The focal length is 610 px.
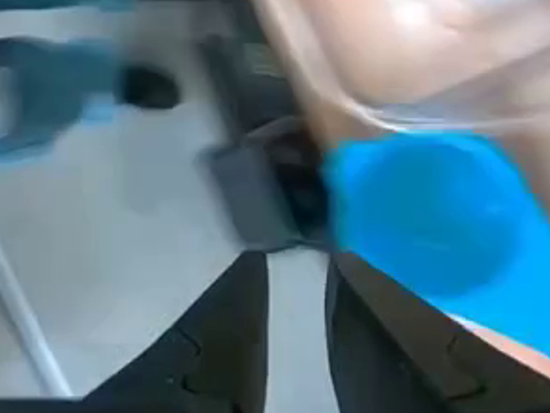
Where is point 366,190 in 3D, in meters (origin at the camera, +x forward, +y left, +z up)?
(0.227, -0.033, 0.006)

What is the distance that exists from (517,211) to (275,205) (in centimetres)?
8.3

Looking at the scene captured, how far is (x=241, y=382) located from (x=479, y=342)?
0.029 metres

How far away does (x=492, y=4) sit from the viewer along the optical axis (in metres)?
0.217

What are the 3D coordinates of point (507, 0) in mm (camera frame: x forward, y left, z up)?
(214, -81, 72)

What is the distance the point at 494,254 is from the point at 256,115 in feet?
0.348

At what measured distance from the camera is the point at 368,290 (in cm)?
8.9

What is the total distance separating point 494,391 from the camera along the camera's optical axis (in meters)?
0.063

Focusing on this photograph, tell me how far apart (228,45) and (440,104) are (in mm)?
92

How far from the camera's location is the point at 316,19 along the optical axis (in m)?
0.246

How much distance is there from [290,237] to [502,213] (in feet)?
0.243

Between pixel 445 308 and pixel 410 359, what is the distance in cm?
17.0

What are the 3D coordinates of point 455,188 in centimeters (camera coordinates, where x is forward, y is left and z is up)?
(22.3, -6.4, 0.7)

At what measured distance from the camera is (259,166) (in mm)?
218

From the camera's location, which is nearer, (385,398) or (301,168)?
(385,398)

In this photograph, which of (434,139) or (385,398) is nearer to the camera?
(385,398)

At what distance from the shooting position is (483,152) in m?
0.211

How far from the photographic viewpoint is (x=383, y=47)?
0.239 meters

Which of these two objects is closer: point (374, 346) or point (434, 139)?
point (374, 346)

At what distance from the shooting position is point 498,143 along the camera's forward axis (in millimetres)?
234

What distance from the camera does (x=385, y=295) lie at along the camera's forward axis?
0.087 m
